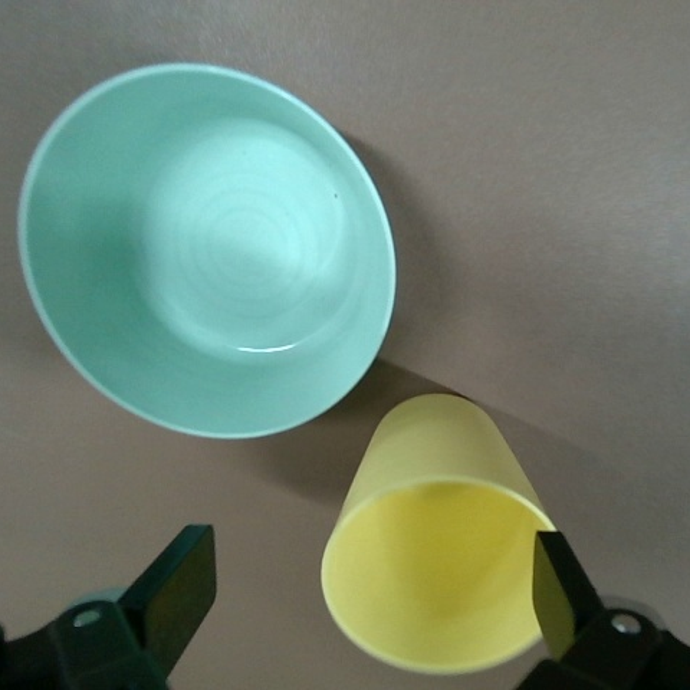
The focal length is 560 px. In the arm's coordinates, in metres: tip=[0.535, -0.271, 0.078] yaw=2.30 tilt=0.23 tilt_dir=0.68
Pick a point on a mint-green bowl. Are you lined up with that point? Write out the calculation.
Mint-green bowl: pixel (206, 243)
Where the gripper would land: (387, 435)
Error right in the image ≈ -0.068 m
Error up in the image ≈ 0.083 m
Image right, in the arm's axes = (cos(yaw), sin(yaw)) = (cos(2.30), sin(2.30)) = (-0.666, 0.746)
Image up, in the arm's axes = (-sin(yaw), cos(yaw)) = (-0.746, -0.666)
Move = error right · image right + error up · image up = -0.068 · (-0.666, 0.746) + 0.083 · (-0.746, -0.666) = (-0.017, -0.106) m
New position = tip + move = (0.535, -0.271) + (-0.017, -0.106) = (0.518, -0.377) m
Length of the move = √((-0.017)² + (-0.106)²) = 0.107 m
Lined up (within 0.02 m)? 0.107 ≥ 0.02, so no
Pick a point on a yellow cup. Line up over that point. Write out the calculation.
Yellow cup: pixel (429, 549)
Where the gripper would land: (387, 435)
Error right in the image ≈ 0.017 m
Error up in the image ≈ -0.032 m
Image right, in the arm's axes = (cos(yaw), sin(yaw)) = (cos(2.30), sin(2.30)) = (-0.666, 0.746)
Image up, in the arm's axes = (-sin(yaw), cos(yaw)) = (-0.746, -0.666)
Move = error right · image right + error up · image up = 0.017 · (-0.666, 0.746) + (-0.032) · (-0.746, -0.666) = (0.013, 0.034) m
New position = tip + move = (0.535, -0.271) + (0.013, 0.034) = (0.548, -0.237) m
Length of the move = √(0.013² + 0.034²) = 0.036 m
Lined up already (within 0.02 m)? 0.036 ≥ 0.02, so no
